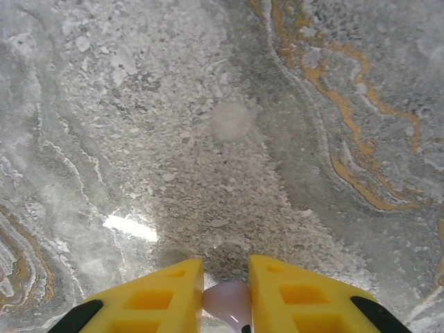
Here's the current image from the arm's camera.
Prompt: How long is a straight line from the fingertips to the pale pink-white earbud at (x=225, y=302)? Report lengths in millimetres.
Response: 10 millimeters

